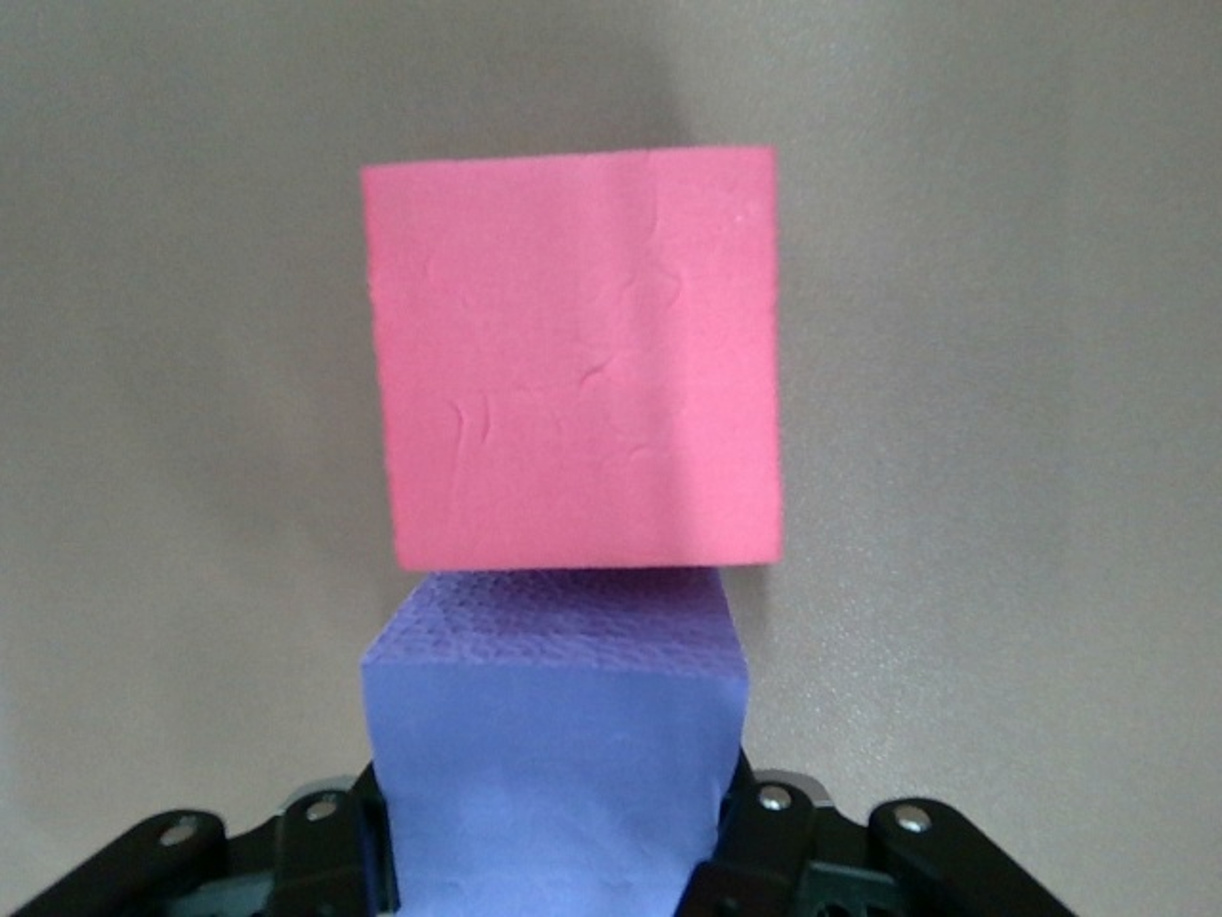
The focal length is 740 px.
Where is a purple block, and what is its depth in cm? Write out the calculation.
Position in the image: (558, 711)
Edges: (372, 747), (739, 741)
Size in pixels = √((739 - 372)² + (747 - 741)²) = 367 px
Real size ≈ 5.6 cm
Distance = focal length × real size / size in pixels = 740 × 5.6 / 367 = 11.3 cm
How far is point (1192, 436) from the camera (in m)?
0.156
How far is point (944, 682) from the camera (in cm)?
17.0
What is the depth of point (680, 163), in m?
0.101
